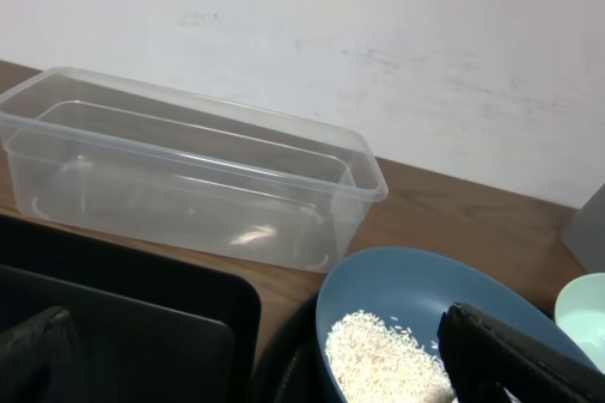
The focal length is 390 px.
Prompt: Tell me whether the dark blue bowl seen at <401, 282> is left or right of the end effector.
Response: right

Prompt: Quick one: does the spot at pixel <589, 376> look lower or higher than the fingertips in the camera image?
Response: lower

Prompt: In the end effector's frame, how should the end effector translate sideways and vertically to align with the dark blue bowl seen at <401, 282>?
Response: right: 0.122 metres, down: 0.146 metres

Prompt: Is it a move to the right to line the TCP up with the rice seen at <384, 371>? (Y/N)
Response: Y

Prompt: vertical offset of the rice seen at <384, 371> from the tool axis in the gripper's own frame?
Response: down: 0.162 metres

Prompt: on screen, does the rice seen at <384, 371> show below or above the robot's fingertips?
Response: below

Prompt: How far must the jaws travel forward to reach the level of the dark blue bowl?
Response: around 0.192 metres

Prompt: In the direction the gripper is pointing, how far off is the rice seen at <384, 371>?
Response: around 0.116 metres

